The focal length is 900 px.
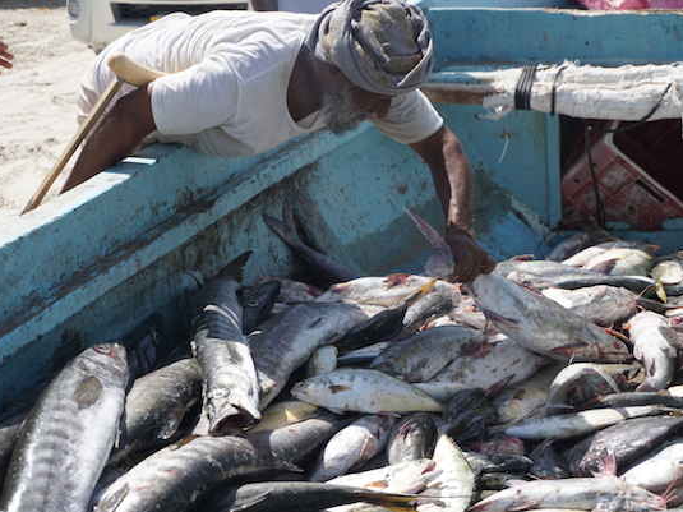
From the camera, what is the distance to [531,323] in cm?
407

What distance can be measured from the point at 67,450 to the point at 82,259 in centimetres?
97

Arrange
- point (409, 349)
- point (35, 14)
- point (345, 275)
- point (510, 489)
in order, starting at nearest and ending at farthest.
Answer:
1. point (510, 489)
2. point (409, 349)
3. point (345, 275)
4. point (35, 14)

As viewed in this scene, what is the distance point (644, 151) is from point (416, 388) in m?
3.39

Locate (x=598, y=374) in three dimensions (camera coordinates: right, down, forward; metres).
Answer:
(1.09, 0.51, 3.82)

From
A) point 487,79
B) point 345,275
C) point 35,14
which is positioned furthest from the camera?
point 35,14

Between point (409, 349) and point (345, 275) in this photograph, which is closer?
point (409, 349)

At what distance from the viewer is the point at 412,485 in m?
3.22

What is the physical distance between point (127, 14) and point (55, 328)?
6.96 meters

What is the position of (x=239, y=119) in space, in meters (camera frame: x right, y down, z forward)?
(-0.46, -0.61, 4.07)

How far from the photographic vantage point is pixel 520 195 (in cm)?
617

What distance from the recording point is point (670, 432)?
3446mm

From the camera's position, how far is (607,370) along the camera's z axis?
3938 millimetres

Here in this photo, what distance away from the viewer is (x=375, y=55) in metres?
3.84

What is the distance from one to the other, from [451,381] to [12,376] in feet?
6.06

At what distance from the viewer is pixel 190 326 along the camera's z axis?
4100 millimetres

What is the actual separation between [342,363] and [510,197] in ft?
8.52

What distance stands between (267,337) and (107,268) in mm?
746

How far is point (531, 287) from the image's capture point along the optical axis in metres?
4.78

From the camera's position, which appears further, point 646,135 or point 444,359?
point 646,135

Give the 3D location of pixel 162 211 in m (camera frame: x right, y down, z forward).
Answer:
(-0.83, -0.21, 4.19)

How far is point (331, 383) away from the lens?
3.69 metres
